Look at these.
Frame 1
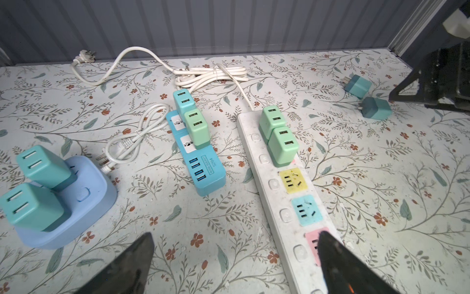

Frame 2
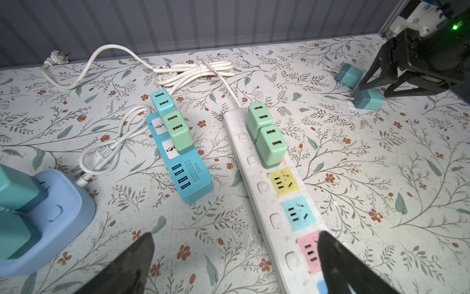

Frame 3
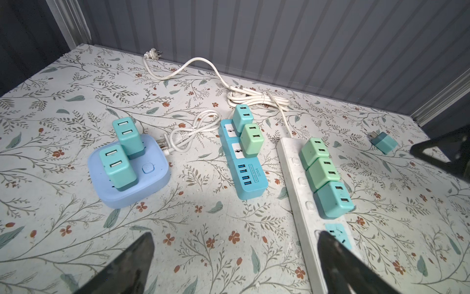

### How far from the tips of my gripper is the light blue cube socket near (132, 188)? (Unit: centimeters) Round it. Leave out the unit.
20

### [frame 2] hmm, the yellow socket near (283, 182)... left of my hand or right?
right

